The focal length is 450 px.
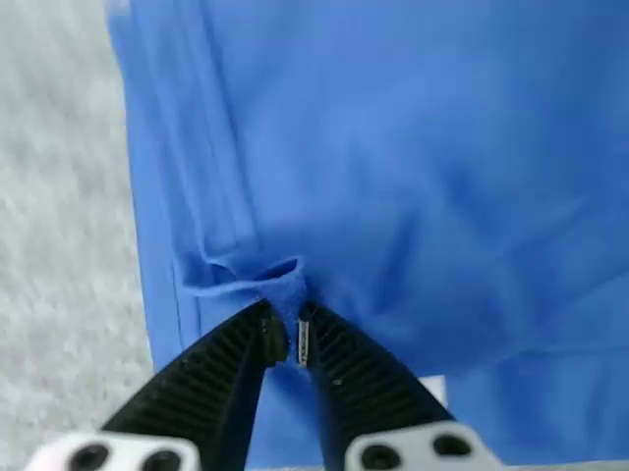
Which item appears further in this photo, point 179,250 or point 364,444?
point 179,250

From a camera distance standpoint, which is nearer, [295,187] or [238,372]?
[238,372]

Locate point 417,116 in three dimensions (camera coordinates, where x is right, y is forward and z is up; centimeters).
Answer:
(3.2, 12.5, 3.2)

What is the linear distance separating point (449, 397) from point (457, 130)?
0.274ft

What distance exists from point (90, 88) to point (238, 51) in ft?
0.156

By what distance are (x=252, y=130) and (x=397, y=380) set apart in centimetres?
7.7

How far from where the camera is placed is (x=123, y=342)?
15.2 centimetres

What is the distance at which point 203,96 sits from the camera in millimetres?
127

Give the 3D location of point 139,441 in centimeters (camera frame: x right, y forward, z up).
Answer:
(-2.8, 7.5, -3.5)

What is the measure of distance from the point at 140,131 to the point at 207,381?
78mm

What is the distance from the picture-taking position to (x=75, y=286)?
0.486 ft

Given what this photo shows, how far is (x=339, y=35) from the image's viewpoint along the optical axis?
12.2 cm

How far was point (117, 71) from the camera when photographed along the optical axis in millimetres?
133

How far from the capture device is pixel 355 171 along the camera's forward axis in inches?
5.04

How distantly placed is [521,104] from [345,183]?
5.2 centimetres

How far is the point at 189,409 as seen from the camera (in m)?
0.085

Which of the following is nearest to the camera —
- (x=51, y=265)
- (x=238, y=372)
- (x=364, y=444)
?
(x=364, y=444)

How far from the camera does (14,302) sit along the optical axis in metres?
0.150

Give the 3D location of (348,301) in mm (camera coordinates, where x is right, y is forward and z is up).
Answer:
(13, 134, -21)

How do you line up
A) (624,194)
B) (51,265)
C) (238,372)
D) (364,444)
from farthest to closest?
(51,265), (624,194), (238,372), (364,444)

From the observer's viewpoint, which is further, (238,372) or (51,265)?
(51,265)

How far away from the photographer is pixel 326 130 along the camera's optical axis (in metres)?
0.127

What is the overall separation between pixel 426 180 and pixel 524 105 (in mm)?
33
